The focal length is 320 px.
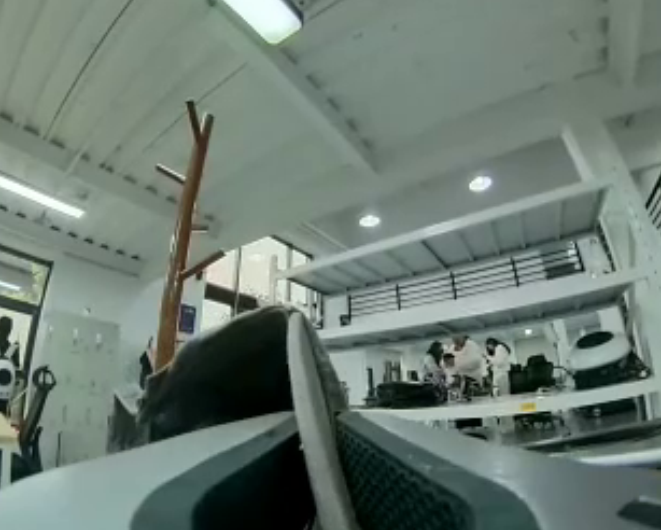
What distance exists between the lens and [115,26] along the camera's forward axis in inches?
51.70

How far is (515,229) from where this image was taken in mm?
1539

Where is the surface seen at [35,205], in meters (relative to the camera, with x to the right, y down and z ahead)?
(-3.324, -0.660, 2.841)

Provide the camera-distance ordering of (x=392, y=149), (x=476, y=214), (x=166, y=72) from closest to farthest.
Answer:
(x=476, y=214) → (x=166, y=72) → (x=392, y=149)

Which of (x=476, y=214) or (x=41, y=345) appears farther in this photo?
(x=41, y=345)

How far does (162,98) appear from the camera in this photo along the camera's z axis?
1.827m

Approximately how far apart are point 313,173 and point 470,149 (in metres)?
1.267

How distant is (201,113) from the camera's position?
6.501ft

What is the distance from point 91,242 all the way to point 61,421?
7.519 ft

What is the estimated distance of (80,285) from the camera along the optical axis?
3594 mm

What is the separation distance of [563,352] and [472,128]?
5281mm

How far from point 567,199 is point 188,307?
4.844 metres

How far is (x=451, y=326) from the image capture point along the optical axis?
1630 millimetres

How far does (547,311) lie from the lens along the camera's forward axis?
1442 mm

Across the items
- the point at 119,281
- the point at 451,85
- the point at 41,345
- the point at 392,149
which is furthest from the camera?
the point at 119,281

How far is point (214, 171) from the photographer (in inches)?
102.14

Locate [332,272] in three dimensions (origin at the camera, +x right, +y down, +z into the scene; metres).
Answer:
(0.014, 0.047, 2.011)

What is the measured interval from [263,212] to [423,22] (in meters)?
2.146

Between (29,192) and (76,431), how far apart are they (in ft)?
8.812

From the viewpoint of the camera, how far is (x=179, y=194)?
9.432 feet

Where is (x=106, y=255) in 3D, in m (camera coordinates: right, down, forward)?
(-3.070, -0.124, 3.900)

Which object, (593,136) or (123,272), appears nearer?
(593,136)
